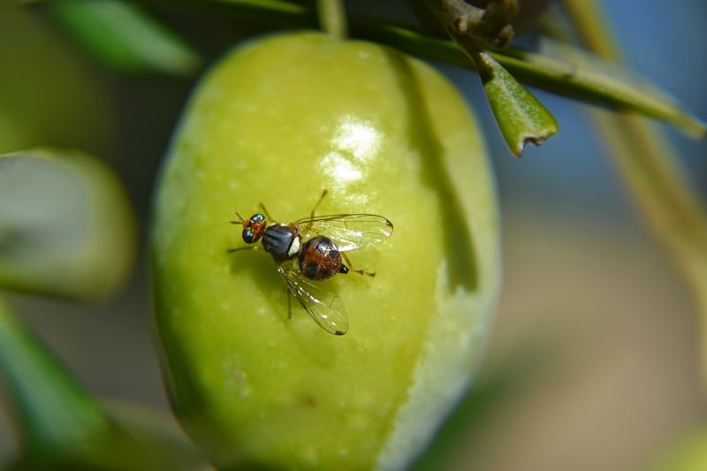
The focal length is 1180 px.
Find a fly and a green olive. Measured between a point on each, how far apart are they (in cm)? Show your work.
Fly: at (315, 255), depth ≈ 5.9 cm
Green olive: at (244, 297), depth ≈ 5.6 cm
Offset across the image ≈ 0.4 cm
Depth offset = 5.9 − 5.6 = 0.3 cm
Distance = √(offset across the image² + depth offset²) = √(0.4² + 0.3²) = 0.5 cm
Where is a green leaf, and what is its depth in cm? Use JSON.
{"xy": [514, 106], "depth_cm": 4.9}
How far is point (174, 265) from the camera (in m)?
0.057
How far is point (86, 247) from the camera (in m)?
0.076
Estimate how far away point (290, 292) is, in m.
0.056
